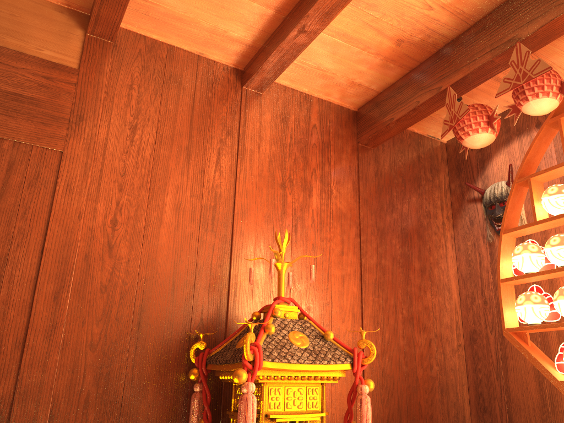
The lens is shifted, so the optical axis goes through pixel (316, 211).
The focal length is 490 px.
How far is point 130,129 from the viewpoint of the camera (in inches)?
90.9

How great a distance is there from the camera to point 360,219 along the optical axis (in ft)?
9.58

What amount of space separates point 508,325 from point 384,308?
2.65 feet

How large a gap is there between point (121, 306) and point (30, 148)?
77 cm

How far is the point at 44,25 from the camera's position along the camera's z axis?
223 centimetres

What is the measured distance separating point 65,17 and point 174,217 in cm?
107

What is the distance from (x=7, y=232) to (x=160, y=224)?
1.96ft

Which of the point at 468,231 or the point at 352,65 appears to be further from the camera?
the point at 468,231

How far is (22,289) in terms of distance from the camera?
189 cm

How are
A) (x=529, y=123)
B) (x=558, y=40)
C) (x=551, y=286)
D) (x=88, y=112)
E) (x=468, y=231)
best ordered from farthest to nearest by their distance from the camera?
(x=468, y=231) > (x=529, y=123) > (x=551, y=286) > (x=558, y=40) > (x=88, y=112)

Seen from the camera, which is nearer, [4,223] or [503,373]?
[4,223]

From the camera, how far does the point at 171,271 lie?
7.30 ft

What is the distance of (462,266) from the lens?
3236 mm

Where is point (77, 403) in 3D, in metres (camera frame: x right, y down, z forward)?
(-0.92, 0.74, 1.89)

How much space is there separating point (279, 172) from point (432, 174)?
1.24 metres

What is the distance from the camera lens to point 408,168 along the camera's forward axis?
3.29 meters

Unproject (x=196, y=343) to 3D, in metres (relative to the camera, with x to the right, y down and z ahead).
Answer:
(-0.53, 0.58, 2.15)

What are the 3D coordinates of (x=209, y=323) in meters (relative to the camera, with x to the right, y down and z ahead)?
(-0.50, 0.52, 2.25)

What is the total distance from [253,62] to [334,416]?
75.0 inches

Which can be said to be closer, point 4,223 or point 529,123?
point 4,223

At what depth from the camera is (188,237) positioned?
7.59 feet

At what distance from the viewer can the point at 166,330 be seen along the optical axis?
7.03 feet

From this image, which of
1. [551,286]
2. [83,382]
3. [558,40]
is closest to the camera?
[83,382]
